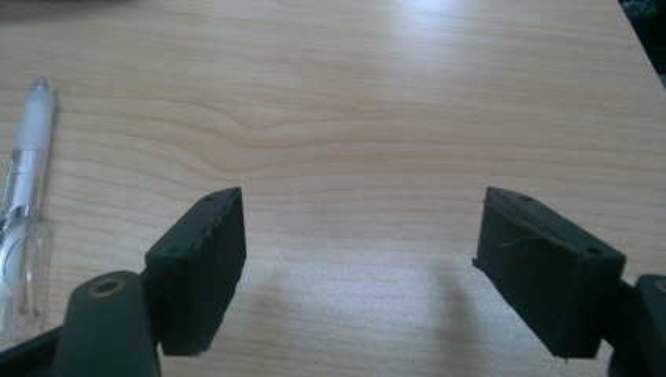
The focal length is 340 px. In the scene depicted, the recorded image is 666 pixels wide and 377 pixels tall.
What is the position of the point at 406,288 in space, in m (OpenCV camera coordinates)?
(0.025, 0.034, 0.117)

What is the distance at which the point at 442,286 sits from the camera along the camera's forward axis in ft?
0.385

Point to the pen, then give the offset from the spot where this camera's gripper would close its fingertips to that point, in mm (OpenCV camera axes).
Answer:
(24, 195), offset (-128, -4, 19)

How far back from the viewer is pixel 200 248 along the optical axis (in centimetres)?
6.7

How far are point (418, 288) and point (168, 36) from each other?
0.194 metres

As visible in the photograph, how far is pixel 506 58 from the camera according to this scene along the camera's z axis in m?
0.179

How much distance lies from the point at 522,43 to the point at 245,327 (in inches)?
7.75

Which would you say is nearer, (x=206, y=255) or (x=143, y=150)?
(x=206, y=255)

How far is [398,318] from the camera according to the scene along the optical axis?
112 mm

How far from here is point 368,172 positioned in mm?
142

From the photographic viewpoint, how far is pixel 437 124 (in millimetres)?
155

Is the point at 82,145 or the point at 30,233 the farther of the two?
the point at 82,145

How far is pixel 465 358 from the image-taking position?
10.6 centimetres

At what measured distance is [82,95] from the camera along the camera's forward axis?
0.174 m

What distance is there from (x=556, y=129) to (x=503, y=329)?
0.095 metres

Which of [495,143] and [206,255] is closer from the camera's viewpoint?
[206,255]

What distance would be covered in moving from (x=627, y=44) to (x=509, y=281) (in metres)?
0.183

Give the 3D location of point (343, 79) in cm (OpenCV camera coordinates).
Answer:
(0.6, -5.5, 17.3)
